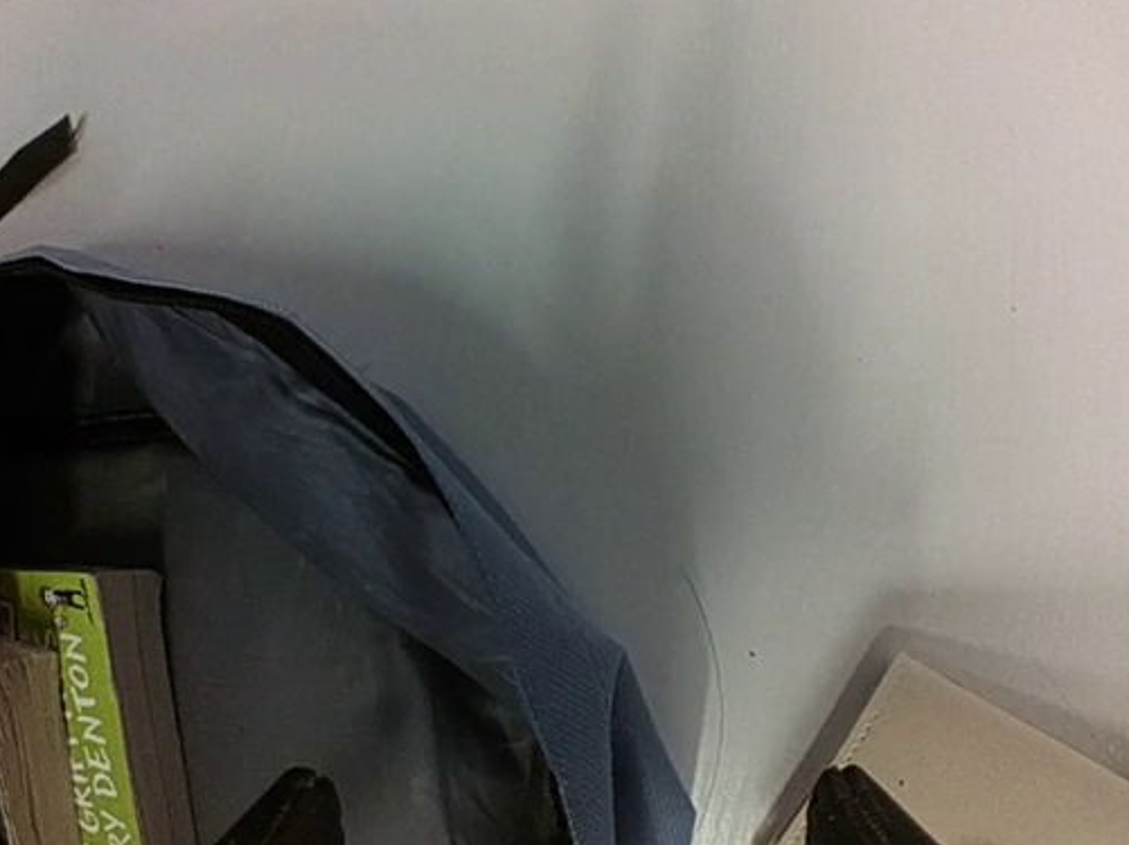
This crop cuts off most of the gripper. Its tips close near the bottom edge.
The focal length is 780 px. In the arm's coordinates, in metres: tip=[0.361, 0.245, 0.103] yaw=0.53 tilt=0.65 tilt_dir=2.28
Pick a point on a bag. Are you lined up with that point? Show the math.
Bag: pixel (492, 794)
Spot straight below the gripper: (649, 681)
Offset right in the image ≈ -0.037 m
Offset up in the image ≈ -0.026 m
Image right, in the arm's axes = (cos(yaw), sin(yaw)) = (cos(0.53), sin(0.53)) = (0.863, 0.506)
Image up, in the arm's axes = (-sin(yaw), cos(yaw)) = (-0.506, 0.863)
Move = offset right × image right + offset up × image up = -0.037 × (0.863, 0.506) + (-0.026) × (-0.506, 0.863) = (-0.019, -0.041) m
Target = tip + move = (0.361, 0.245) + (-0.019, -0.041) = (0.342, 0.204) m
Distance to move = √((-0.019)² + (-0.041)²) = 0.045 m
Lined up (within 0.02 m)? 0.045 ≥ 0.02, so no
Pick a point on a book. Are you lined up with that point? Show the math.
Book: pixel (100, 618)
Spot straight below the gripper: (649, 681)
Offset right in the image ≈ -0.139 m
Offset up in the image ≈ 0.013 m
Image right, in the arm's axes = (cos(yaw), sin(yaw)) = (cos(0.53), sin(0.53)) = (0.863, 0.506)
Image up, in the arm's axes = (-sin(yaw), cos(yaw)) = (-0.506, 0.863)
Move = offset right × image right + offset up × image up = -0.139 × (0.863, 0.506) + 0.013 × (-0.506, 0.863) = (-0.127, -0.059) m
Target = tip + move = (0.361, 0.245) + (-0.127, -0.059) = (0.234, 0.186) m
Distance to move = √((-0.127)² + (-0.059)²) = 0.140 m
Lined up (within 0.02 m)? 0.140 ≥ 0.02, so no
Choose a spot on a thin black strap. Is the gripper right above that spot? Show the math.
Thin black strap: pixel (41, 156)
Spot straight below the gripper: (649, 681)
Offset right in the image ≈ -0.244 m
Offset up in the image ≈ 0.186 m
Image right, in the arm's axes = (cos(yaw), sin(yaw)) = (cos(0.53), sin(0.53)) = (0.863, 0.506)
Image up, in the arm's axes = (-sin(yaw), cos(yaw)) = (-0.506, 0.863)
Move = offset right × image right + offset up × image up = -0.244 × (0.863, 0.506) + 0.186 × (-0.506, 0.863) = (-0.305, 0.037) m
Target = tip + move = (0.361, 0.245) + (-0.305, 0.037) = (0.056, 0.282) m
Distance to move = √((-0.305)² + 0.037²) = 0.307 m
Lined up (within 0.02 m)? 0.307 ≥ 0.02, so no
